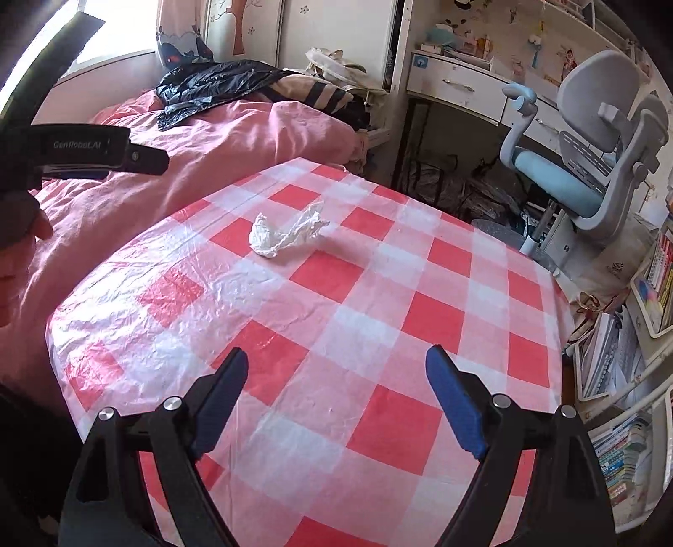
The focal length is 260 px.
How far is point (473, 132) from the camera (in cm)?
113.4
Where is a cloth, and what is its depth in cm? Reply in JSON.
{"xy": [379, 337], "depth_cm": 20.4}
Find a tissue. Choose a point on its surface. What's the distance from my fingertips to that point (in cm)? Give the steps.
Where the fingertips would meet: pixel (338, 354), depth: about 12.9 cm
Tissue: pixel (286, 236), depth: about 25.6 cm
Forward = object depth - fingertip depth = 25.6 - 12.9 = 12.7 cm
Right of the fingertips: about -5.1 cm
Down from the fingertips: about -8.4 cm
Distance = sqrt(forward^2 + right^2 + down^2) = sqrt(12.7^2 + (-5.1)^2 + (-8.4)^2) = 16.1 cm
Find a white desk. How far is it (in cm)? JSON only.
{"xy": [459, 88], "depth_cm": 70.2}
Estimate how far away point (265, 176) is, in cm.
37.5
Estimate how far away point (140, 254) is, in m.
0.230
